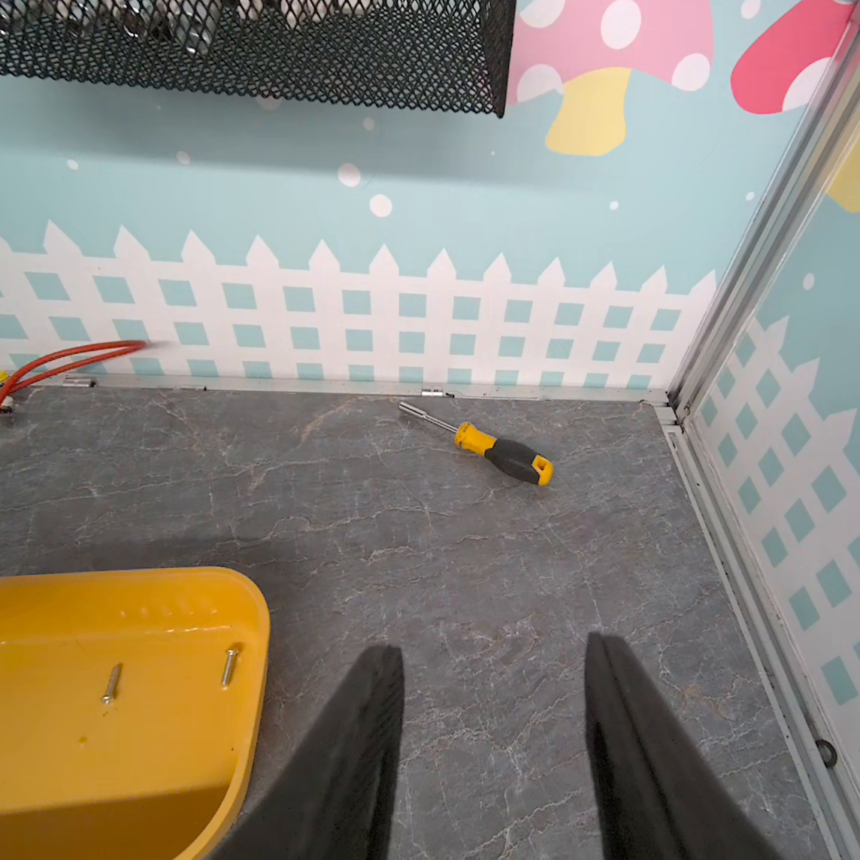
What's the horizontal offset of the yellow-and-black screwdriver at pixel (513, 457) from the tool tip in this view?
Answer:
Right 1.5 cm.
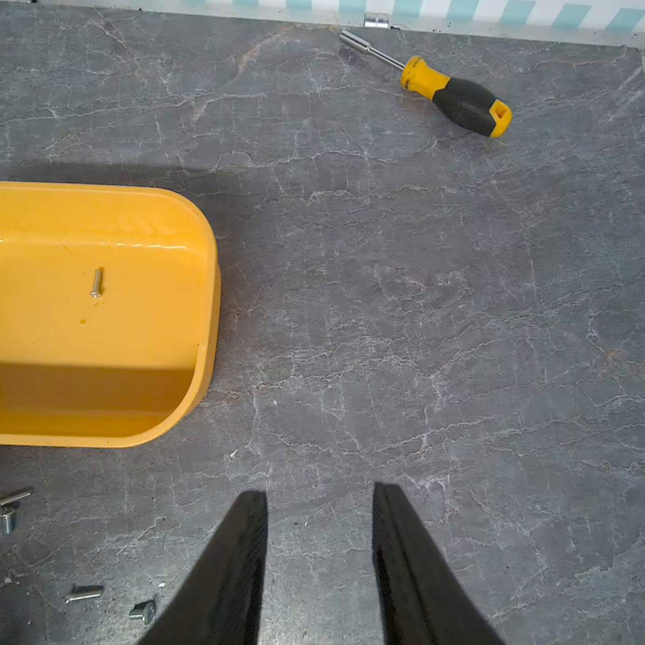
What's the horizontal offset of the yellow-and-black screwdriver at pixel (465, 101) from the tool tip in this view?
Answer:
Right 13.1 cm.
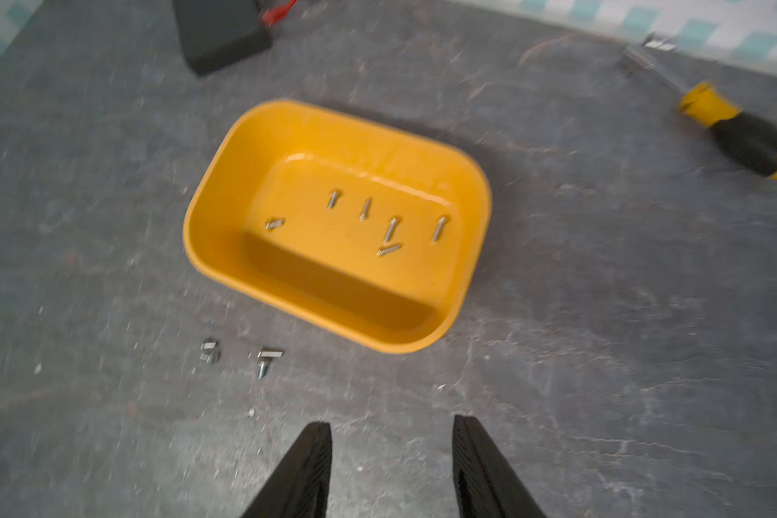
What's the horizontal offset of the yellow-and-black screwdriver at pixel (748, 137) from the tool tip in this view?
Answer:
Right 32.4 cm.
